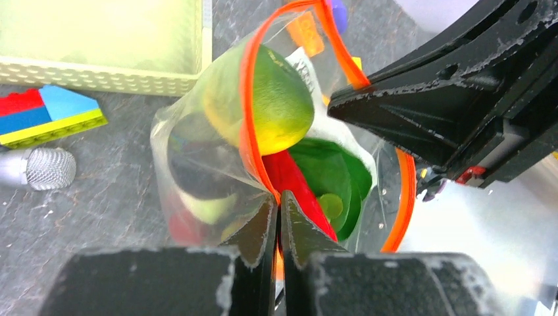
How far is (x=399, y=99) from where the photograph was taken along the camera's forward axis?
0.155m

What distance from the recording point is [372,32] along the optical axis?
52.9cm

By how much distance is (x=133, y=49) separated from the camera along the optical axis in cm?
37.5

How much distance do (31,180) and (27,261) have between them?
95 millimetres

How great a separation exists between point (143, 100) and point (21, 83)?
0.409 feet

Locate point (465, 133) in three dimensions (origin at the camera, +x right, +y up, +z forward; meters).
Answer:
(0.094, 0.013, 0.146)

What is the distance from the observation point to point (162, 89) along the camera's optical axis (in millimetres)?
353

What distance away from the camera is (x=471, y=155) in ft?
0.471

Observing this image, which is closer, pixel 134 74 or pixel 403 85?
pixel 403 85

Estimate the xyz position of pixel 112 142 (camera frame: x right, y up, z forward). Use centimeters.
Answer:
(-21.2, 2.0, 35.1)

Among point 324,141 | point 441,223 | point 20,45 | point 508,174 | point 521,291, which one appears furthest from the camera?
point 521,291

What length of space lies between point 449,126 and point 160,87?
1.038 feet

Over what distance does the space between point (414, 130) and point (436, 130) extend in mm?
13

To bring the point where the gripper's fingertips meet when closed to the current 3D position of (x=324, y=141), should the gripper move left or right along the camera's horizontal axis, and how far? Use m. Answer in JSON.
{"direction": "right", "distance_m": 0.032}

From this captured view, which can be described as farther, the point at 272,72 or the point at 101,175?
the point at 101,175

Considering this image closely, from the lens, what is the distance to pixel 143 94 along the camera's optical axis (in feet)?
1.214

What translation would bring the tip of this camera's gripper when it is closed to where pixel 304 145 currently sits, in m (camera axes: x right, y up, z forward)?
(0.018, 0.029, 0.062)

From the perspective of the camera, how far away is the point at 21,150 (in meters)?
0.286

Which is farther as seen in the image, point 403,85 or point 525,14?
point 403,85

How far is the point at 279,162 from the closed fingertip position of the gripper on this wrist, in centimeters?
5.2

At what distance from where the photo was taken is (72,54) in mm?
349

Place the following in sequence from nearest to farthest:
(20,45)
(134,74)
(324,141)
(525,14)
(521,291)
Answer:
(525,14)
(324,141)
(134,74)
(20,45)
(521,291)

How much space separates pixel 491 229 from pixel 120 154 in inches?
25.93

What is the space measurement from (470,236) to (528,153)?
1.617ft

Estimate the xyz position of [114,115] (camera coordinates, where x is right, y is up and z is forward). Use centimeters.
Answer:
(-21.4, 5.5, 35.6)

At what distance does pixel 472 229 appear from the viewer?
533mm

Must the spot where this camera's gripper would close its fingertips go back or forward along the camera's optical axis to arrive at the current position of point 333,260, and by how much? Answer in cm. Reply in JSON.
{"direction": "back", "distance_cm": 11.7}
